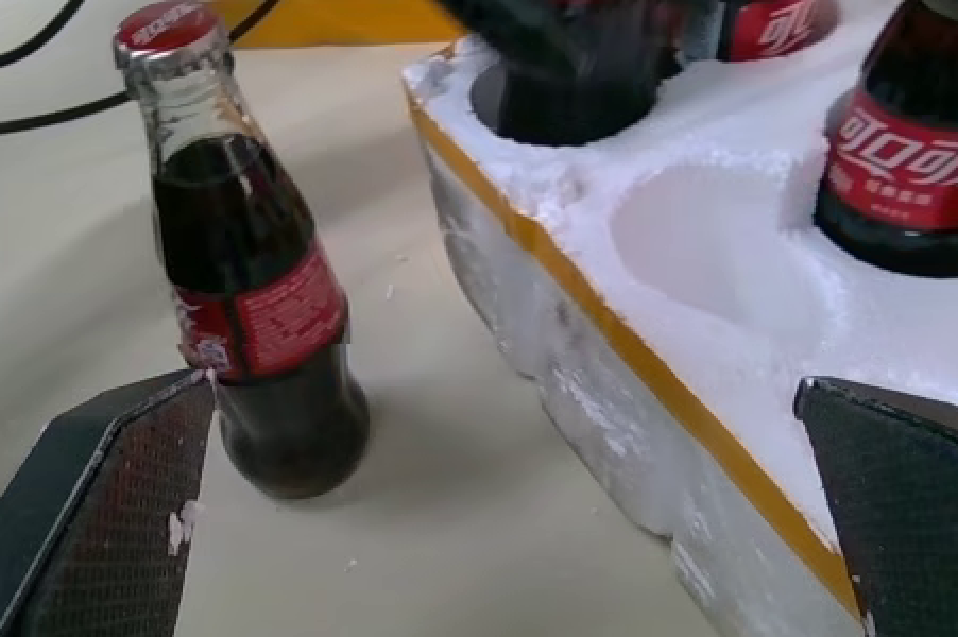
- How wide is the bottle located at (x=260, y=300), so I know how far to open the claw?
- around 4.5 cm
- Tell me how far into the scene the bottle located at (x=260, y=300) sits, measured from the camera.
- around 24.4 cm
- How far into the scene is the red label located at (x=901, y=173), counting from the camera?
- around 22.2 cm
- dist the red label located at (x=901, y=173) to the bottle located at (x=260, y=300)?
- around 17.9 cm
